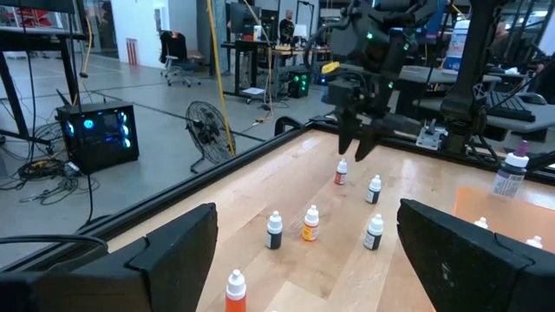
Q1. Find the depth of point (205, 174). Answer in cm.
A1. 48.1

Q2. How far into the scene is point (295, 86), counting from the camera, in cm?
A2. 404.5

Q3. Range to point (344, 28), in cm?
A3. 39.1

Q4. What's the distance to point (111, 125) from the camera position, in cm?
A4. 202.3

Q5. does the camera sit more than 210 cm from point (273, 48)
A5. yes

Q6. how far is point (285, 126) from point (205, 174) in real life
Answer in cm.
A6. 36.0

